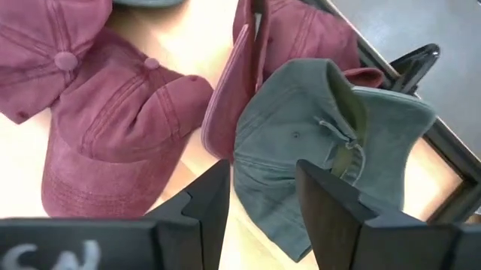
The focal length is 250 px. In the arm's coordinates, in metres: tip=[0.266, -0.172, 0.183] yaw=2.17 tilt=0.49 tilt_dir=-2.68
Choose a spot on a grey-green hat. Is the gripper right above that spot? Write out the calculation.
Grey-green hat: pixel (316, 119)
Where the gripper would land: (238, 169)
Offset right in the image ≈ 0.078 m
Offset up in the image ≈ 0.052 m
Image right, in the arm's axes = (cos(yaw), sin(yaw)) = (cos(2.17), sin(2.17)) = (-0.564, 0.826)
Image up, in the arm's axes = (-sin(yaw), cos(yaw)) = (-0.826, -0.564)
Move = offset right × image right + offset up × image up = 0.078 × (-0.564, 0.826) + 0.052 × (-0.826, -0.564) = (-0.087, 0.035) m
Target = tip + move = (0.266, -0.172) + (-0.087, 0.035) = (0.179, -0.137) m
Distance to move = √((-0.087)² + 0.035²) = 0.094 m
Lined up (within 0.02 m)? 0.094 ≥ 0.02, so no
